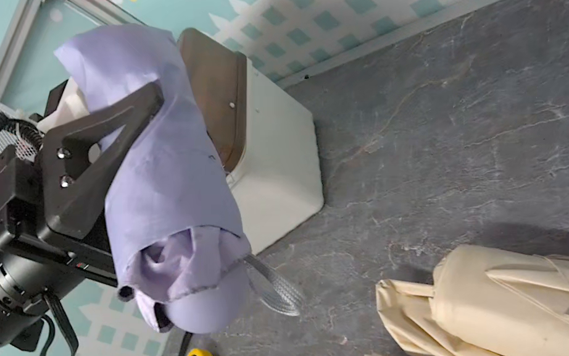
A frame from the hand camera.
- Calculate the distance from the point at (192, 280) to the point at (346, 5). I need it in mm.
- I get 530 millimeters.
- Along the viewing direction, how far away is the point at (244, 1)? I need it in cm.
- Roughly 65.8 centimeters.
